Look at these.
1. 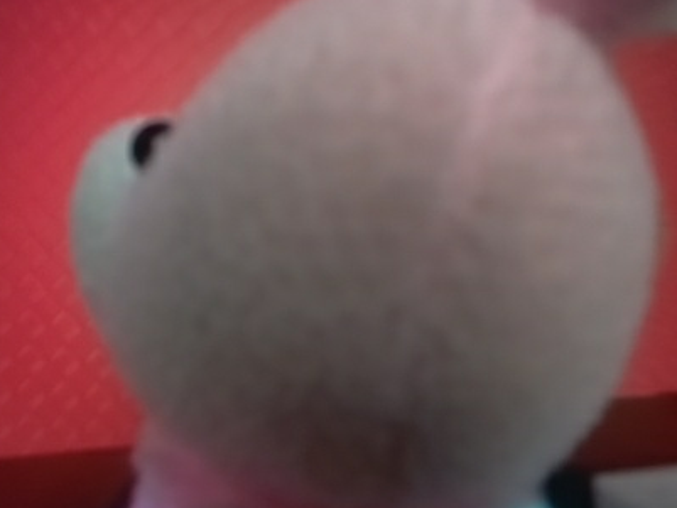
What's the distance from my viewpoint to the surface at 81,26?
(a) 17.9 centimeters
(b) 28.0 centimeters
(a) 17.9 centimeters

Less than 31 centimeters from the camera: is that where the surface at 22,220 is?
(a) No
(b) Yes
(b) Yes

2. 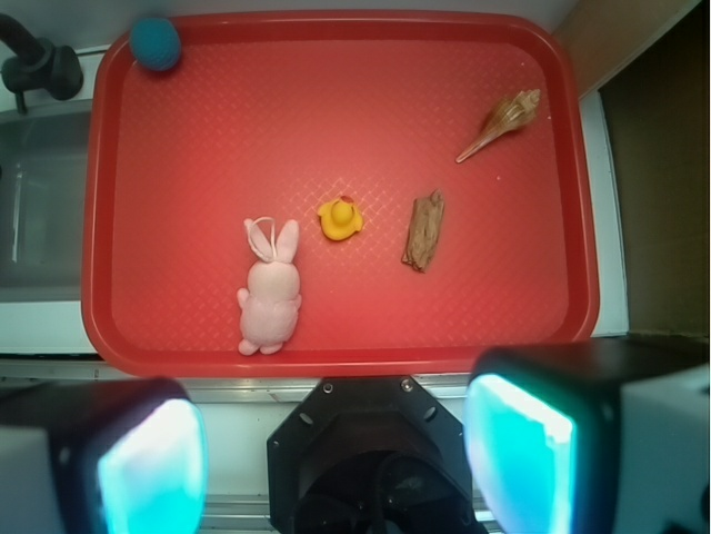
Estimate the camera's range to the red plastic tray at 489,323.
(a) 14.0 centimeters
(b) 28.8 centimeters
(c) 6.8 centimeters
(b) 28.8 centimeters

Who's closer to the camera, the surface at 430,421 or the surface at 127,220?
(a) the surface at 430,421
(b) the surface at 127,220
(a) the surface at 430,421

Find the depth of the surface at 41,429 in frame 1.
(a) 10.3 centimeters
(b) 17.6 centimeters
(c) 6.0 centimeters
(b) 17.6 centimeters

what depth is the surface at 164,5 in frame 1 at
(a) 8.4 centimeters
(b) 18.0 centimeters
(b) 18.0 centimeters

